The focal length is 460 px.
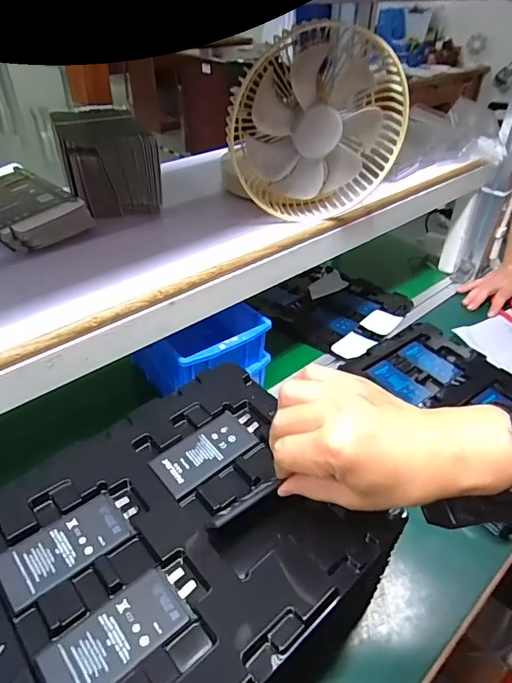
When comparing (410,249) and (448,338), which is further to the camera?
(410,249)

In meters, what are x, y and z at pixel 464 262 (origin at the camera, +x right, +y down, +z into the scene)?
(0.397, -0.151, 0.876)

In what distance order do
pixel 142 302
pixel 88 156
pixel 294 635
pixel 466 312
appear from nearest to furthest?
pixel 294 635 → pixel 142 302 → pixel 88 156 → pixel 466 312

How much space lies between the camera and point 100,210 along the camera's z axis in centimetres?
53.5

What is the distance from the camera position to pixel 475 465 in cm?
27.4

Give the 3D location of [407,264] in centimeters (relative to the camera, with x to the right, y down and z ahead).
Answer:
(32.6, -16.6, 99.2)

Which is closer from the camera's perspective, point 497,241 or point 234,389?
point 234,389

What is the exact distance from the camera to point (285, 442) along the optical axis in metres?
0.29

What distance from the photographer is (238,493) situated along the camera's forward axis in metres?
0.36

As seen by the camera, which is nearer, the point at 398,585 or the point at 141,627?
the point at 141,627

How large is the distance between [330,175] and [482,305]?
0.43 meters

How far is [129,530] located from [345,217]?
1.440 ft

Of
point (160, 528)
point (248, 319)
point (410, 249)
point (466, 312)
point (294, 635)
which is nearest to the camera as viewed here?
point (294, 635)

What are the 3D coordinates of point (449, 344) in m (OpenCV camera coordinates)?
(0.291, 0.004, 0.691)

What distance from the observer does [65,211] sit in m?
0.47

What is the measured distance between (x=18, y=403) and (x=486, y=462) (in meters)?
0.35

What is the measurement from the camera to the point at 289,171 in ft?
1.75

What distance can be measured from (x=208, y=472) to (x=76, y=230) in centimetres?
29.5

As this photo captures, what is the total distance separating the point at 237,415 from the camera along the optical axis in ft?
1.36

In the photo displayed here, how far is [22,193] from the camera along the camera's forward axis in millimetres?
496

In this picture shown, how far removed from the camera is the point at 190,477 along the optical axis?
0.36m

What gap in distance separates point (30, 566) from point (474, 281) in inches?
32.61
